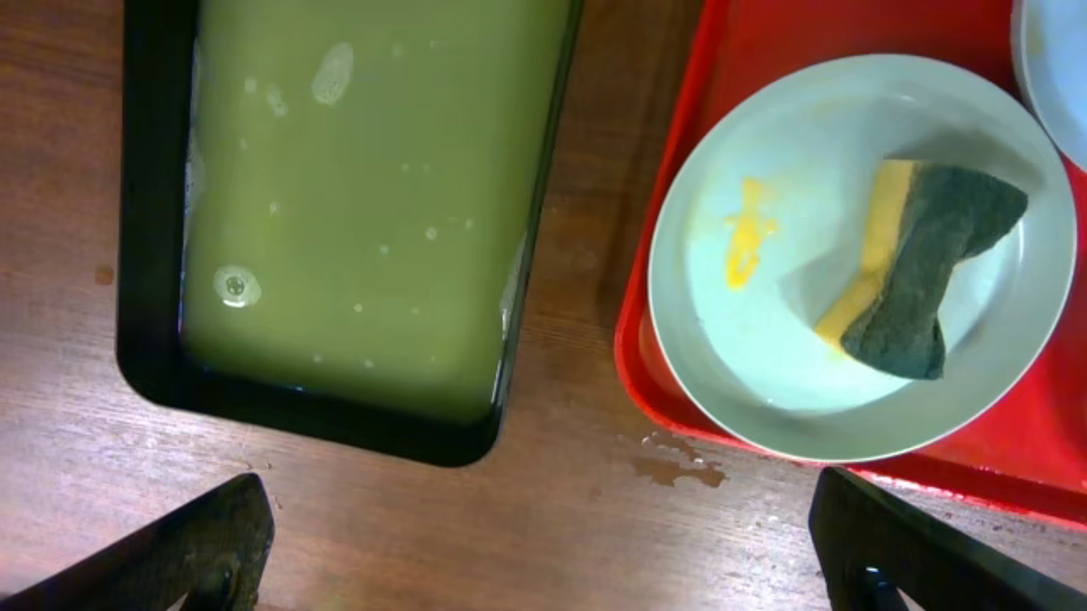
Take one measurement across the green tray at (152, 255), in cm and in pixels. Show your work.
Real size ≈ 18.9 cm
Edge pixels: (121, 222), (537, 234)
Size in the image = √((537 − 121)² + (234 − 222)²) = 416 px
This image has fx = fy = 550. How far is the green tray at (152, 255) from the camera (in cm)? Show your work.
Distance = focal length × real size / size in the image = 550 × 18.9 / 416 = 25.0 cm
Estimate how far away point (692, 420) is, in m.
0.28
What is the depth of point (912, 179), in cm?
23.7
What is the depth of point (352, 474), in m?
0.31
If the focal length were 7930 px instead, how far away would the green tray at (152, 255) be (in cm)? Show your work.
Distance = focal length × real size / size in the image = 7930 × 18.9 / 416 = 360.3 cm
